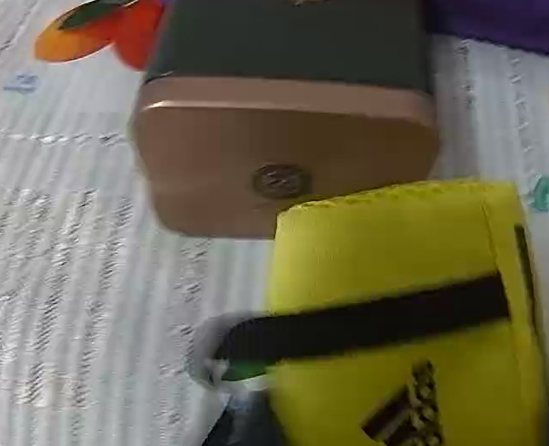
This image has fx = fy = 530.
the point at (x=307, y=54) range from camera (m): 0.130
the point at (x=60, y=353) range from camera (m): 0.152
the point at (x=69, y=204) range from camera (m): 0.179
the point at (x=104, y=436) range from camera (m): 0.140
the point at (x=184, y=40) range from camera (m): 0.133
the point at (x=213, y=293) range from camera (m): 0.163
